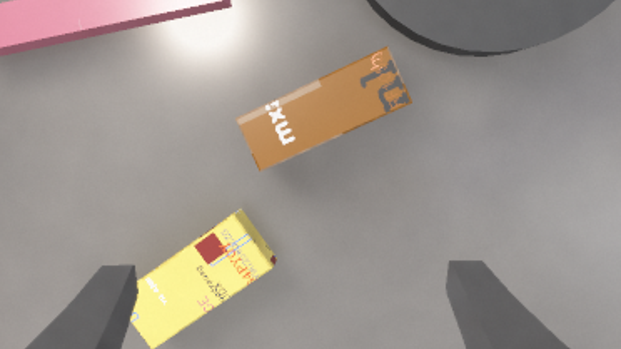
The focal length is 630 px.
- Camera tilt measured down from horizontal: 82°
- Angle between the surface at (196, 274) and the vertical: 90°
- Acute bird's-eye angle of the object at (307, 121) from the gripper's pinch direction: 24°
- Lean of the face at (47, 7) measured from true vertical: 90°
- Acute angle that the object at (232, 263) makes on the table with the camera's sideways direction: 36°
